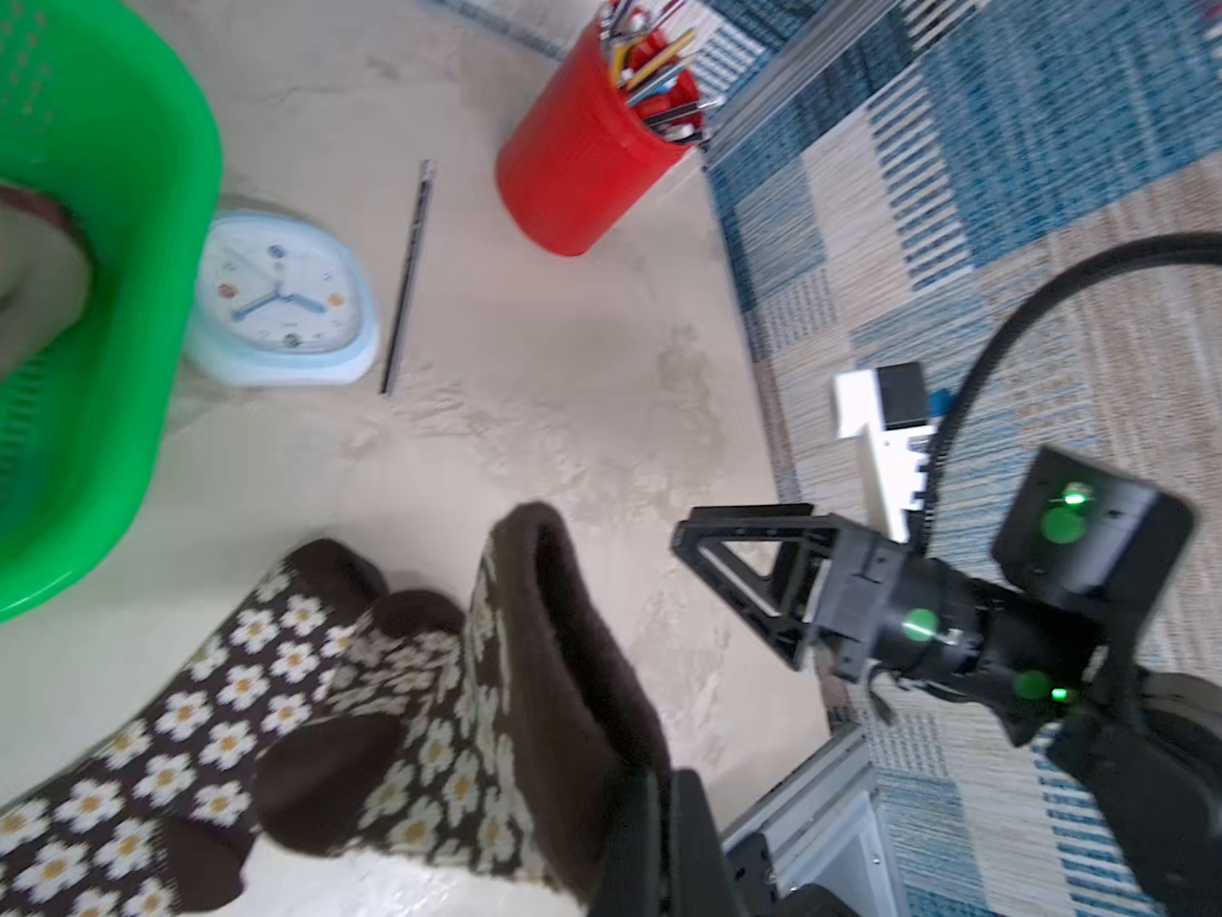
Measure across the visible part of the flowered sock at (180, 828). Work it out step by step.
True size ≈ 9.3 cm
Endpoints: (107, 739), (236, 895)
Size in pixels = √((236 - 107)² + (895 - 739)²) = 202 px
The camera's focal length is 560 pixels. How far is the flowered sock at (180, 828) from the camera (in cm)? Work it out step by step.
Depth = focal length × true size / size in pixels = 560 × 9.3 / 202 = 25.8 cm
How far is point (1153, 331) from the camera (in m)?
0.46
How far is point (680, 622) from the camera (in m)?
0.51
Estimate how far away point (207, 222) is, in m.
0.25
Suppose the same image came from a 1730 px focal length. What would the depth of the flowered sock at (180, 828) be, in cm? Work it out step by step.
Depth = focal length × true size / size in pixels = 1730 × 9.3 / 202 = 79.6 cm
